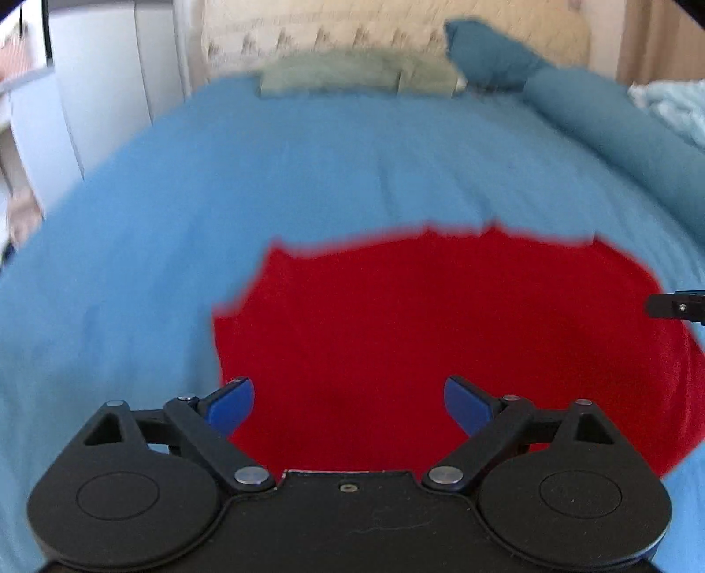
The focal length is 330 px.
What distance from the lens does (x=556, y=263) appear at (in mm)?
282

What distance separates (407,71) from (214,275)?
3.013ft

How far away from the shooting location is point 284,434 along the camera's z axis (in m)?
0.174

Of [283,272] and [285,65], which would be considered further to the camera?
[285,65]

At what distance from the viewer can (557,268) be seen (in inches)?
10.85

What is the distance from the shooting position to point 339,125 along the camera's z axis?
0.567m

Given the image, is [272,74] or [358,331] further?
[272,74]

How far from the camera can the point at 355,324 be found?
0.749ft

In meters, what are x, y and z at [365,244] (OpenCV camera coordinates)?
(0.014, -0.055, 0.295)

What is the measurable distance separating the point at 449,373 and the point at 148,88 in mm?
1311

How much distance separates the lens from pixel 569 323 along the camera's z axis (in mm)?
227

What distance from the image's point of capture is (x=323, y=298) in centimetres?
24.7

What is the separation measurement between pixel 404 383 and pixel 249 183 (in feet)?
1.084

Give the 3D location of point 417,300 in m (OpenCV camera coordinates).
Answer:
(0.051, -0.003, 0.244)

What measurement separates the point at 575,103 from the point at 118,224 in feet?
3.403

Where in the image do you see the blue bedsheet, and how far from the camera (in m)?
(308, 167), 0.421 m

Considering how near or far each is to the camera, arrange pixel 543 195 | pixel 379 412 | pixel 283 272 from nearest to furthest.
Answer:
pixel 379 412, pixel 283 272, pixel 543 195

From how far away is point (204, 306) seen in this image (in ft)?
0.800
